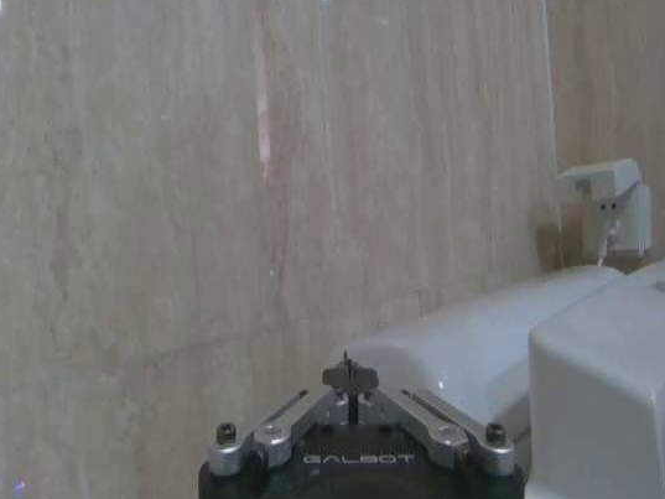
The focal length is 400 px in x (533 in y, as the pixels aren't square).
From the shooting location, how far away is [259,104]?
16.36 inches

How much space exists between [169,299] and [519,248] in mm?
606

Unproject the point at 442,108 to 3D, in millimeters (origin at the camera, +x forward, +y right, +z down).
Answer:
(620, 169, -163)

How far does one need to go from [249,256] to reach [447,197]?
1.111ft

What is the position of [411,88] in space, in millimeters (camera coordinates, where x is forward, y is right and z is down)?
(579, 113, -173)

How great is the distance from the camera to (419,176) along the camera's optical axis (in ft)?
1.883

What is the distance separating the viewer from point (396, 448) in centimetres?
13.4

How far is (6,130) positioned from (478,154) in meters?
0.609

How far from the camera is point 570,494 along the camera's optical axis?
9.28 inches

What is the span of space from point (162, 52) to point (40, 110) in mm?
105

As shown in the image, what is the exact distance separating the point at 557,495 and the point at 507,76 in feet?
2.100

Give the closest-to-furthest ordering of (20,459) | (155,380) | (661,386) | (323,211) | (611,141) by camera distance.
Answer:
(661,386) → (20,459) → (155,380) → (323,211) → (611,141)

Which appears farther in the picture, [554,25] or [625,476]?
[554,25]

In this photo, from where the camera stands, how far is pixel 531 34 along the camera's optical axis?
2.736ft

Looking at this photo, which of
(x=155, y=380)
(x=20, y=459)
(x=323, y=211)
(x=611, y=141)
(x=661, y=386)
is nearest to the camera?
(x=661, y=386)

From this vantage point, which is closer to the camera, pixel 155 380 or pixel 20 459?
pixel 20 459

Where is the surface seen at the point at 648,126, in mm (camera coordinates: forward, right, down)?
(719, 569, -166)

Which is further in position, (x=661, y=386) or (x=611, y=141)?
(x=611, y=141)

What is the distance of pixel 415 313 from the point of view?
0.552 meters

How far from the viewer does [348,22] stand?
50.9 cm

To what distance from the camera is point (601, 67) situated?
0.770m

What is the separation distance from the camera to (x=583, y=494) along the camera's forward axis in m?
0.230

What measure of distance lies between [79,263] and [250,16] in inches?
9.72
